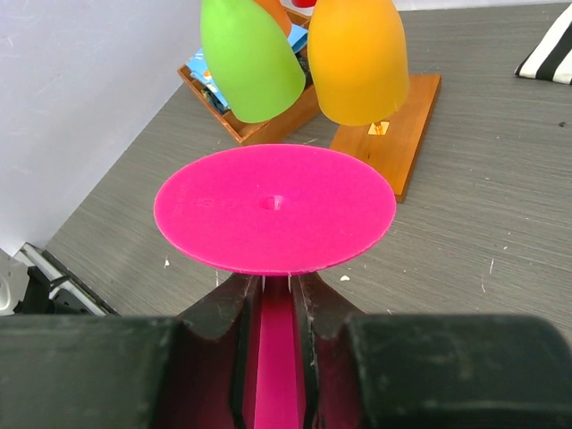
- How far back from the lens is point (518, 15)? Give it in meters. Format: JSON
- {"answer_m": 0.526}
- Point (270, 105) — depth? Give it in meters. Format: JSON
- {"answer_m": 0.329}
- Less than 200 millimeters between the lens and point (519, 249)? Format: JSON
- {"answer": false}
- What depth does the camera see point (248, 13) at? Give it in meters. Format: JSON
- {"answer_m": 0.286}
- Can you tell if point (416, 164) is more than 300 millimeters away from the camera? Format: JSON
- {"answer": true}
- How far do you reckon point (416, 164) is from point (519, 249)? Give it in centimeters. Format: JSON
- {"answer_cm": 15.9}
